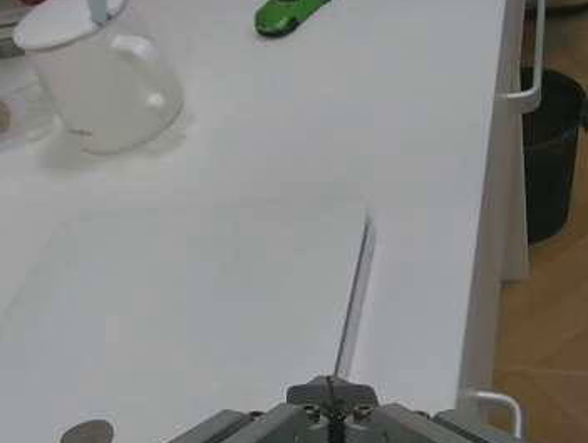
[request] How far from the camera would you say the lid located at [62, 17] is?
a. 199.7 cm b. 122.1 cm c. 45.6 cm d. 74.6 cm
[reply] c
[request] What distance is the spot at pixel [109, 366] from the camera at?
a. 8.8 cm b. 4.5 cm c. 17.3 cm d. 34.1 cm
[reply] d
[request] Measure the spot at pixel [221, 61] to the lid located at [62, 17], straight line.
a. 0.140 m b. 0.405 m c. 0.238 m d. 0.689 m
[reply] a
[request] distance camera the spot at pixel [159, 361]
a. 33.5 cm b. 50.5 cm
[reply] a
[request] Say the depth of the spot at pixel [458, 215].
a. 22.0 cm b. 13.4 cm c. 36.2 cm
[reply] c
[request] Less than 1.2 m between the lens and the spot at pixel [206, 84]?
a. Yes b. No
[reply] a
